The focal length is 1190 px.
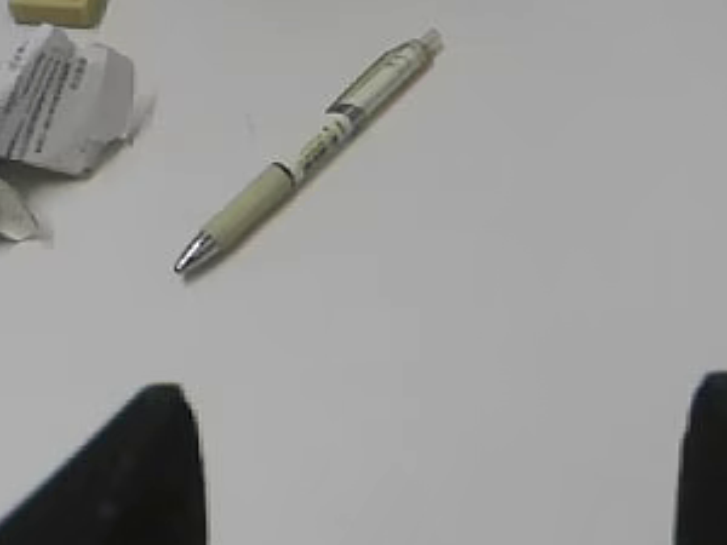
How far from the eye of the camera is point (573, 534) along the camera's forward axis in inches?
13.81

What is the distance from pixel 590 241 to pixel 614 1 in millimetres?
127

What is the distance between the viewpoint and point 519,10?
48.2cm

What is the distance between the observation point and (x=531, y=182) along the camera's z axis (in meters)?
0.429

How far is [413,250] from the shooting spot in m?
0.413

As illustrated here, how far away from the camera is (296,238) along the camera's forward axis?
419mm

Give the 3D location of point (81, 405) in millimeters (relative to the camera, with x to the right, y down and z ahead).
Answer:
(-88, 41, 384)

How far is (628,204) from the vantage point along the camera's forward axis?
1.382 ft

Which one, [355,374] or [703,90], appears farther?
[703,90]

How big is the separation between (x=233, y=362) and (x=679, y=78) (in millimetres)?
207

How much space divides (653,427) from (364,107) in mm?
161

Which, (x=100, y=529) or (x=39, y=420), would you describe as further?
(x=39, y=420)

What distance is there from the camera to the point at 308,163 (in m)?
0.429

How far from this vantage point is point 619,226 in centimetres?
41.6

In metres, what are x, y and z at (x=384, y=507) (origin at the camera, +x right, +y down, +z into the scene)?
(0.006, 0.070, 0.358)

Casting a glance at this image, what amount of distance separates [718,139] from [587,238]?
0.071 m

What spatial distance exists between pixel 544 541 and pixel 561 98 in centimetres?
18.1

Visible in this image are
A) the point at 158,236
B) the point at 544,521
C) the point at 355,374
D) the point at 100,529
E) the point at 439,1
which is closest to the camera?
the point at 100,529

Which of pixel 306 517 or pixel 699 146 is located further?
pixel 699 146

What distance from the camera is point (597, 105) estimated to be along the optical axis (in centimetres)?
45.0

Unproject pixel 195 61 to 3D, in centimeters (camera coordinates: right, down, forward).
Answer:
(-6.6, -8.3, 47.2)

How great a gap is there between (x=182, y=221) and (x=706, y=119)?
19.9 centimetres

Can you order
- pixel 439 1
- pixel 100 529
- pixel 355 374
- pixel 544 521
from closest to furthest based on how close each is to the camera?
pixel 100 529 < pixel 544 521 < pixel 355 374 < pixel 439 1
